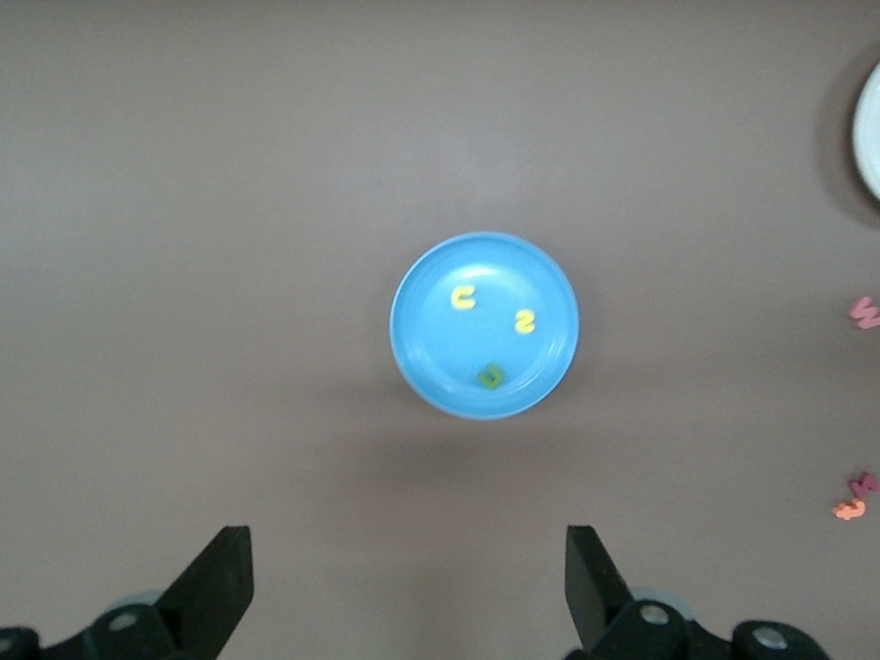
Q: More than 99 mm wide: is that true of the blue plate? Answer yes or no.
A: Yes
